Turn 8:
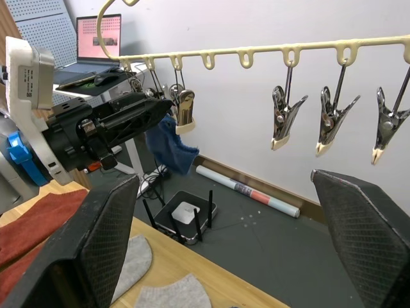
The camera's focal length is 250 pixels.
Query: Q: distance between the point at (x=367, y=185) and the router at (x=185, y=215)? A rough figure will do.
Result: 1006mm
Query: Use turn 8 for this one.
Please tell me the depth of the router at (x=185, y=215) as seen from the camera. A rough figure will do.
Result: 1042mm
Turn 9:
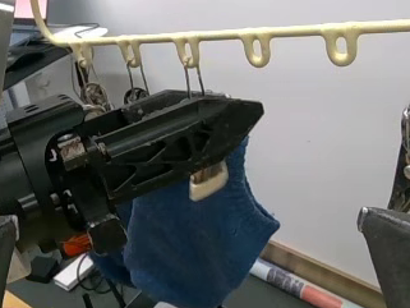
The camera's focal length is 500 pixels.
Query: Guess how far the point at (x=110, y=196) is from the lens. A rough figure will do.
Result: 183mm
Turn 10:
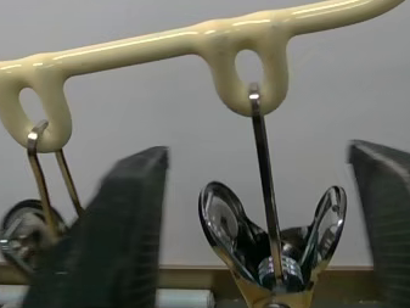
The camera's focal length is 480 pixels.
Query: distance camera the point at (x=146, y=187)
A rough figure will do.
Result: 84mm
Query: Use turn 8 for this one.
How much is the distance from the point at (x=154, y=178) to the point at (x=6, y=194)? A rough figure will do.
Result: 1086mm
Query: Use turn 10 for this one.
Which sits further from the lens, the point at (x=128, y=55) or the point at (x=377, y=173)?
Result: the point at (x=128, y=55)
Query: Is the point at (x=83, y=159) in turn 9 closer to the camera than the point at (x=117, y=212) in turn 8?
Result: no
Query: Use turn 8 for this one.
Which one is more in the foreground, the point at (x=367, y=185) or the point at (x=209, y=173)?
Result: the point at (x=367, y=185)
